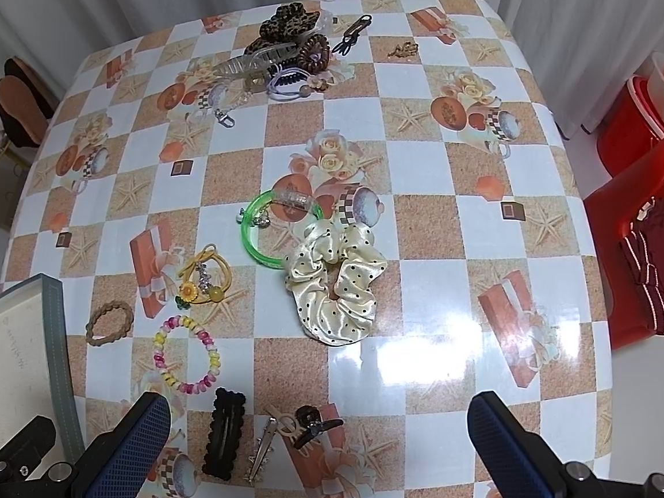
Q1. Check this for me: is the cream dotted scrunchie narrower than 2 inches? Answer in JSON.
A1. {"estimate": false}

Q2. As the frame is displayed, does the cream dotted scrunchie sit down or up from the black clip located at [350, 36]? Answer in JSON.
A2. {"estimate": "down"}

